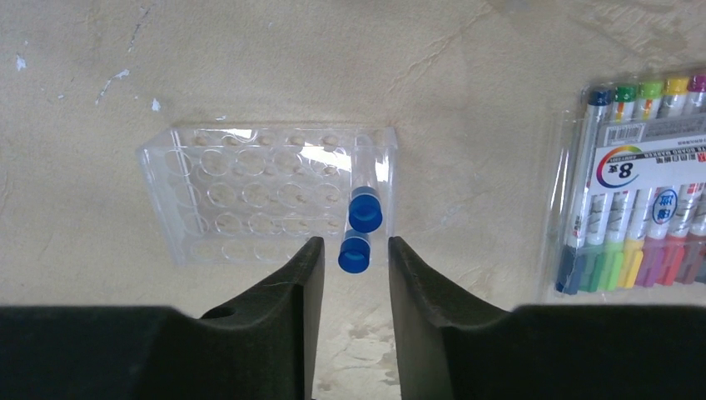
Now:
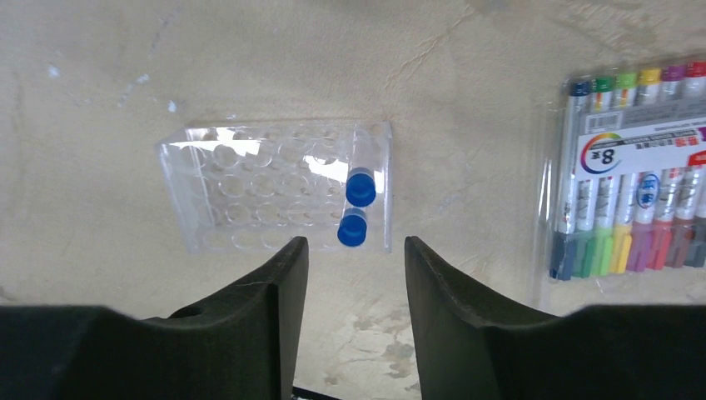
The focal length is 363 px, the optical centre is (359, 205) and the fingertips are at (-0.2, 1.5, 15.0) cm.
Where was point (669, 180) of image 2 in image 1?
[687, 195]
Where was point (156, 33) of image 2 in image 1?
[137, 24]
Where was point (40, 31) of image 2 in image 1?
[3, 17]
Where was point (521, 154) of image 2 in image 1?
[533, 165]
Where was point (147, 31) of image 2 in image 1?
[127, 21]
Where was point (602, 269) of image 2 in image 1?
[610, 284]
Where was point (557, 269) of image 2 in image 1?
[563, 283]
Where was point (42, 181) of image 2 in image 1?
[14, 181]
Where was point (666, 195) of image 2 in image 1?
[683, 211]
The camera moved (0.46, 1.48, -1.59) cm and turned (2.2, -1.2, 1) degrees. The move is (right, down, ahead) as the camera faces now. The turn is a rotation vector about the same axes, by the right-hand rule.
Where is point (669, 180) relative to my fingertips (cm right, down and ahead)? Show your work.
Match in image 1: (687, 195)
Lens distortion: small
Corrected for the turn = (687, 195) rotated by (-2.2, 1.2, -1) degrees = (701, 203)
Disparity in x = 701 − 669 = 32 px
Pixels from centre = 701 − 359 = 342 px
Depth = (focal length × move right − pixels from centre × move ahead) / disparity = (363 × 0.46 − 342 × (-1.59)) / 32 = (166.98 − (-543.78)) / 32 = 710.76 / 32 = 22.2 cm
Right of the camera ≈ 19.3 cm
Down from the camera ≈ -1.6 cm
Offset = (right, down, depth) − fingertips = (19.3, -1.6, 22.2) − (-0.2, 1.5, 15.0) = (19.5, -3.1, 7.2) cm
Between the fingers? no
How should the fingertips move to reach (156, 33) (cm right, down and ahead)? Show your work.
Match in image 1: (137, 24)
Lens distortion: small
Corrected for the turn = (137, 24) rotated by (-2.2, 1.2, -1) degrees = (148, 47)
Disparity in y = 47 − 33 = 14 px
Pixels from centre = 47 − 205 = -158 px
Depth = (focal length × move down − pixels from centre × move ahead) / disparity = (363 × 1.48 − (-158) × (-1.59)) / 14 = (537.24 − 251.22) / 14 = 286.02 / 14 = 20.4 cm
Right of the camera ≈ -11.6 cm
Down from the camera ≈ -9.8 cm
Offset = (right, down, depth) − fingertips = (-11.6, -9.8, 20.4) − (-0.2, 1.5, 15.0) = (-11.4, -11.3, 5.4) cm
Between the fingers? no
